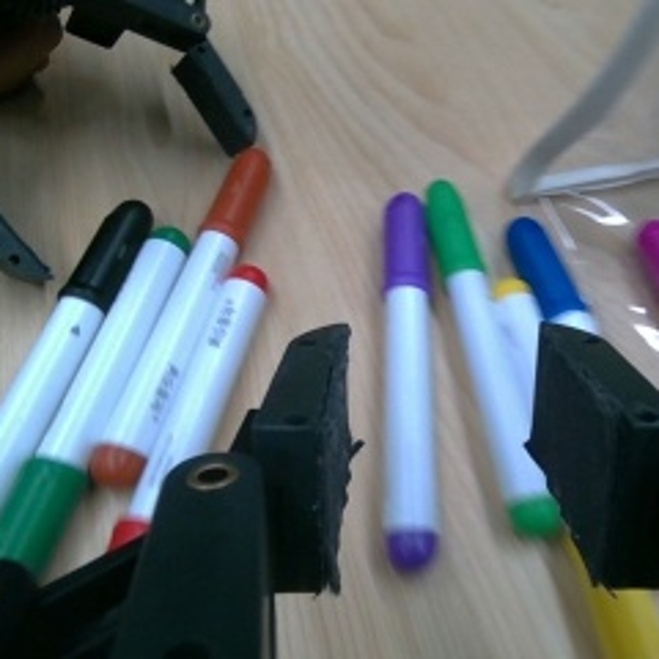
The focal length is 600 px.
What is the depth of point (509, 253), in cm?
22.7
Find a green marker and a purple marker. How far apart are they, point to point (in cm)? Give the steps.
Green marker: at (531, 506), depth: about 16.9 cm
Purple marker: at (410, 476), depth: about 17.1 cm
Difference across the image: about 3.5 cm
Depth difference = 17.1 - 16.9 = 0.2 cm
Total distance = sqrt(difference across the image^2 + depth difference^2) = sqrt(3.5^2 + 0.2^2) = 3.5 cm
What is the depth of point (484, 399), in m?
0.19
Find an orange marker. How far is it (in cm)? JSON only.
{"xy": [124, 448], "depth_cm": 16.5}
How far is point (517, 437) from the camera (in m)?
0.18
